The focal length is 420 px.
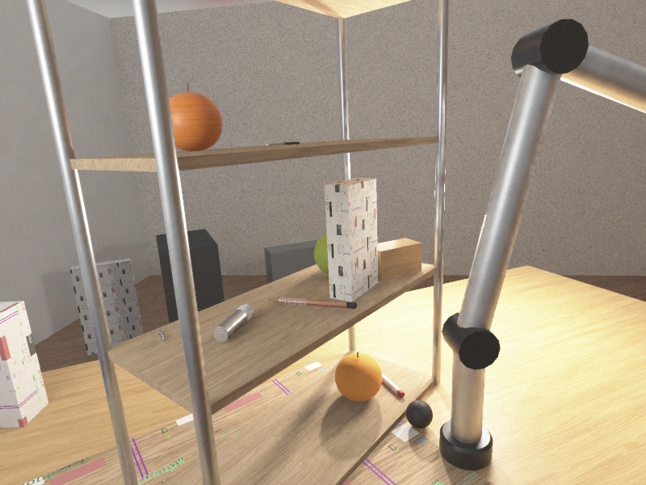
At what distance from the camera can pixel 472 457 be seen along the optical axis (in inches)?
22.86

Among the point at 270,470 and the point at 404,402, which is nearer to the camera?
the point at 270,470

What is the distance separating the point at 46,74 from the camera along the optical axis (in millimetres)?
416

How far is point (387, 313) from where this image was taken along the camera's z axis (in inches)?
44.07

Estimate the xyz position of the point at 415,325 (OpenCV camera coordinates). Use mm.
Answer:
(230, 206, 1041)

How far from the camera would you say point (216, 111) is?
1.600ft

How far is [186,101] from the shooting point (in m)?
0.467

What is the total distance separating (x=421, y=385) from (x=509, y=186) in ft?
1.403

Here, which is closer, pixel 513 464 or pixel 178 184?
pixel 178 184

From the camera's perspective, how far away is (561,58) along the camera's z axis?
0.466m

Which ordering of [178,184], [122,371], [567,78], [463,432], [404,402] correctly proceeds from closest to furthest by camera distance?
[178,184]
[567,78]
[463,432]
[404,402]
[122,371]

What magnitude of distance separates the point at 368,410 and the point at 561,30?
1.988 ft

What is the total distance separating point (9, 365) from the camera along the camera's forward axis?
70.6 cm

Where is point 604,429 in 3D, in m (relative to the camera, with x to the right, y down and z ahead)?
(0.441, 0.293, 0.657)

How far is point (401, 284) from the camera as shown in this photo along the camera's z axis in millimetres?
663

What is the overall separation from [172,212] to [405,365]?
67.1 centimetres

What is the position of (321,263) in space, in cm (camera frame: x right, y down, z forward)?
(-0.2, 3.5, 69.3)

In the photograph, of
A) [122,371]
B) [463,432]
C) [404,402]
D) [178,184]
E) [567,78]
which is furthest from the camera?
[122,371]

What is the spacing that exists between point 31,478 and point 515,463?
708 millimetres

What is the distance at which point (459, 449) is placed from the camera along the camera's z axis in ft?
1.922

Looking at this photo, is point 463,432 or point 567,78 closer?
point 567,78

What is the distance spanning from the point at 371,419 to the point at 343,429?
0.173 ft

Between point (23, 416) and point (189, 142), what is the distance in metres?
0.615
